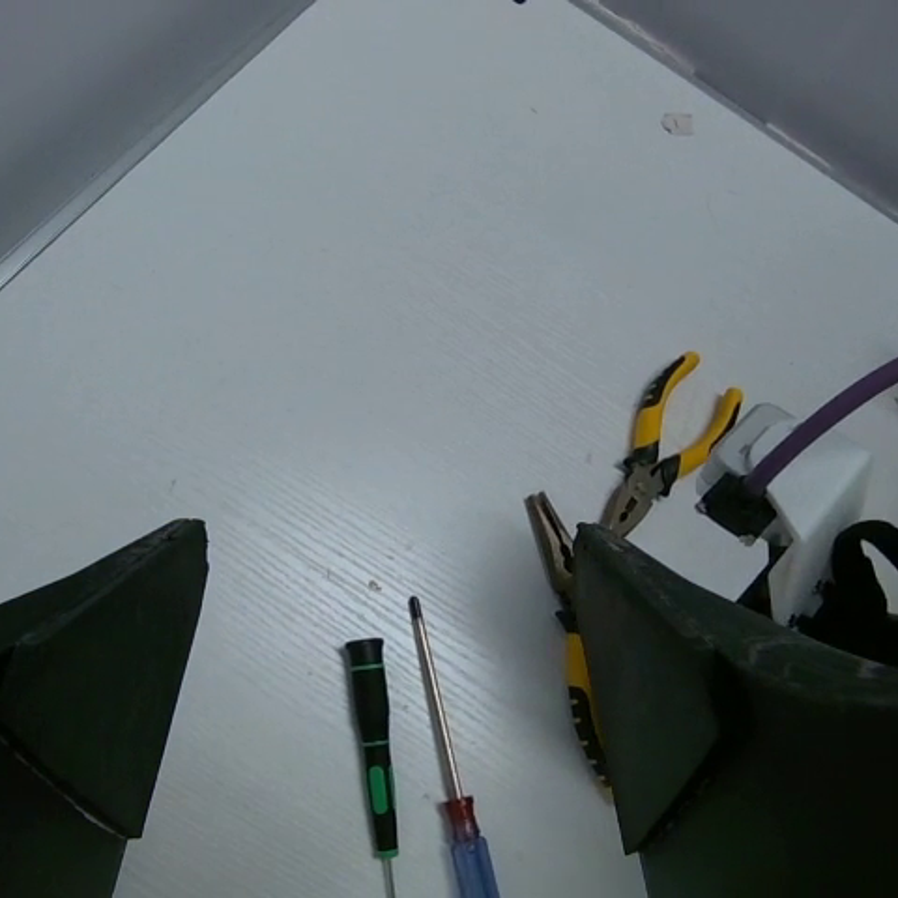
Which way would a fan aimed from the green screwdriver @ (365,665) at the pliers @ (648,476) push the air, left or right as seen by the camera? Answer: right
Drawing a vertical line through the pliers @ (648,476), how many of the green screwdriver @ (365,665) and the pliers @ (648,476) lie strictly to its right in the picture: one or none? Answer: none
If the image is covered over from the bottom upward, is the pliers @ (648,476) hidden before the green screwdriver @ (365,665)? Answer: no
